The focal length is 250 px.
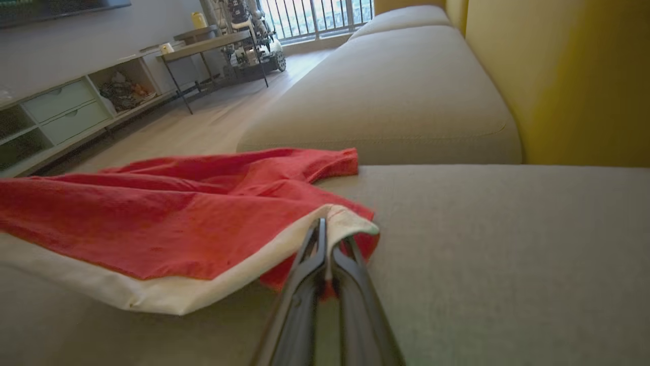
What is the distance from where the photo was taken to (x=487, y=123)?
1.330 feet

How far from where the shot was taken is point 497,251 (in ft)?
0.550

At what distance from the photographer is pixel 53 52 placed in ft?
5.715

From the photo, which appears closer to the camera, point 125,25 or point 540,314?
point 540,314

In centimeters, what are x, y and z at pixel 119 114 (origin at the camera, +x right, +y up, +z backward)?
(-163.6, 70.4, -193.9)

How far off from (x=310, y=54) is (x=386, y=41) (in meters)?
2.718

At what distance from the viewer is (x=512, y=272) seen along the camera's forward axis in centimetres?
15.5

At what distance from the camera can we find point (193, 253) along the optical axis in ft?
0.649

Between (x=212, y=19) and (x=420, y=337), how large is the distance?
12.328ft

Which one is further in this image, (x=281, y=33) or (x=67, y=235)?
(x=281, y=33)

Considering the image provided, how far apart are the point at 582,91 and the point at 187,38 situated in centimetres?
318.4

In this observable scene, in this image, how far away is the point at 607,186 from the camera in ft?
0.668

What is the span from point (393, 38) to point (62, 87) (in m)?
2.104

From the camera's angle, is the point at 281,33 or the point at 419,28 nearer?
the point at 419,28

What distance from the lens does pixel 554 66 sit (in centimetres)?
35.7

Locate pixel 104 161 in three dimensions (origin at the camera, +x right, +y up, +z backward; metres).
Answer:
(-1.491, 0.279, -1.645)

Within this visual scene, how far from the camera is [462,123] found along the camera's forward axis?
409 millimetres

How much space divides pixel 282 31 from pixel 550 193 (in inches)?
168.50

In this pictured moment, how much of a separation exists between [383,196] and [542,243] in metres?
0.123

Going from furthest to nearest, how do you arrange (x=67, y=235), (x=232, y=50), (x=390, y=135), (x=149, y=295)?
(x=232, y=50) > (x=390, y=135) > (x=67, y=235) > (x=149, y=295)

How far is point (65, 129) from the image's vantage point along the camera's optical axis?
1.610 metres

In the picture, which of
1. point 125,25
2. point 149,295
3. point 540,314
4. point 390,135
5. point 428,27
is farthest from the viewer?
point 125,25

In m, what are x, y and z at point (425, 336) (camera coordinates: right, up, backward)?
(0.055, -0.073, -0.136)
